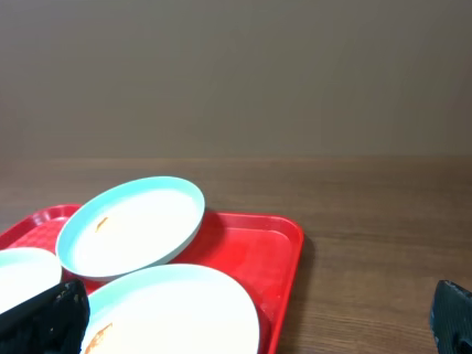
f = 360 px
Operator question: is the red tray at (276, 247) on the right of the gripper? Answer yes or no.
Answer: Yes.
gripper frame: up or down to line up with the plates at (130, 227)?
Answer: Down.
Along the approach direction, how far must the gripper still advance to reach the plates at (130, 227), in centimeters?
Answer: 31.3 centimeters.
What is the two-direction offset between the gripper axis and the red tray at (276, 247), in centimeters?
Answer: Right: 1.7 centimeters, then down: 17.8 centimeters.
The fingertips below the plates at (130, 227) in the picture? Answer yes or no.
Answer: Yes.
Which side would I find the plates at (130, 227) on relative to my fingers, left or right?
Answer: Left.
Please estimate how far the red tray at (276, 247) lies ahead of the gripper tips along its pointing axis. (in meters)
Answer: 0.254 meters.
